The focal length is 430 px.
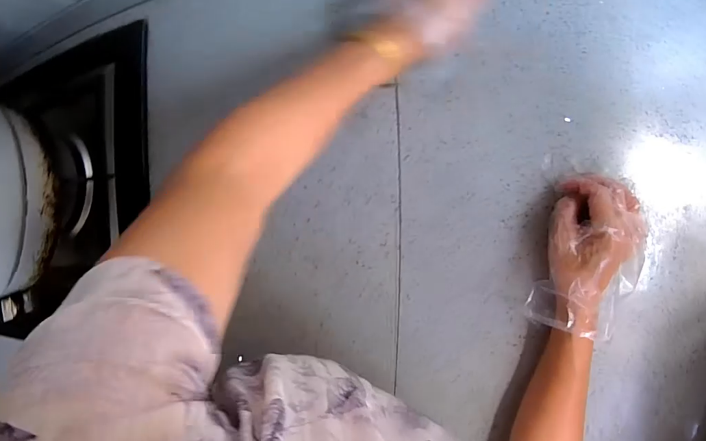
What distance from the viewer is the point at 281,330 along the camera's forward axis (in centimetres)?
42.9

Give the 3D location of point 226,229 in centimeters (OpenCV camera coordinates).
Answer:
(-8.1, 0.5, 26.5)

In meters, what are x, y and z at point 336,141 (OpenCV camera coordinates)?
(-0.015, -0.076, 0.402)

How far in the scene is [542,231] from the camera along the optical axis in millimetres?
367

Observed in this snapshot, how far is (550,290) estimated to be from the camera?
13.45 inches

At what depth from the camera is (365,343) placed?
0.41 m

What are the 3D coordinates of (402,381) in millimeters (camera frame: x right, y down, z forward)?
(53, 161, 407)

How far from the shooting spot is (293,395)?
0.23 meters

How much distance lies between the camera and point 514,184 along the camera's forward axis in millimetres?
371

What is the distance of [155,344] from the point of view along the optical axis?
14.3cm

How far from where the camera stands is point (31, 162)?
1.082 ft

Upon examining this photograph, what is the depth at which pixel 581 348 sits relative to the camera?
32.3 cm
